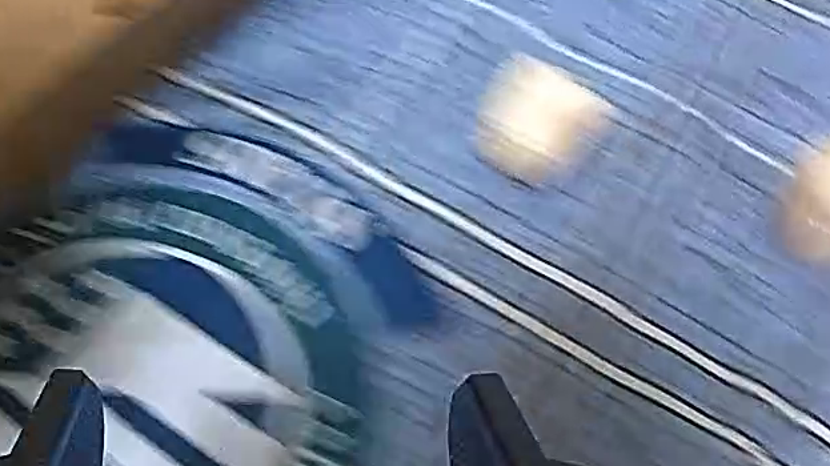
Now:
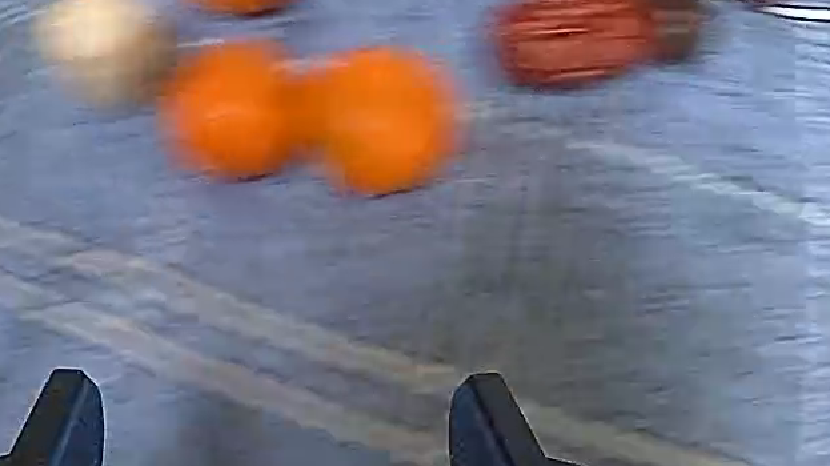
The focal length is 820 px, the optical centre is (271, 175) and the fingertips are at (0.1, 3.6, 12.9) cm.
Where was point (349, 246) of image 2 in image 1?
out of view
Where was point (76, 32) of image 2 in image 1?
[829, 187]
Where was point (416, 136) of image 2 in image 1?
out of view
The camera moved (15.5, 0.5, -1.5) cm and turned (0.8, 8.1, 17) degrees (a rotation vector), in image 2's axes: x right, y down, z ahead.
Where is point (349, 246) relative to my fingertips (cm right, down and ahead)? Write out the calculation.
In image 1: out of view, so can't triangulate
Depth ≈ 18.3 cm
Right of the camera = (x − centre x) × depth ÷ focal length = (349 − 271) × 18.3 ÷ 820 = 1.7 cm
Down from the camera = (y − centre y) × depth ÷ focal length = (246 − 175) × 18.3 ÷ 820 = 1.6 cm
Offset = (right, down, depth) − fingertips = (1.7, 1.6, 18.3) − (0.1, 3.6, 12.9) = (1.6, -2.0, 5.4) cm
Between the fingers? no
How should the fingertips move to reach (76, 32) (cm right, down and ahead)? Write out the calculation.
In image 1: (829, 187)
Lens distortion: too large to triangulate
Depth ≈ 19.4 cm
Right of the camera ≈ -4.8 cm
Down from the camera ≈ -3.5 cm
Offset = (right, down, depth) − fingertips = (-4.8, -3.5, 19.4) − (0.1, 3.6, 12.9) = (-4.9, -7.1, 6.5) cm
Between the fingers? no
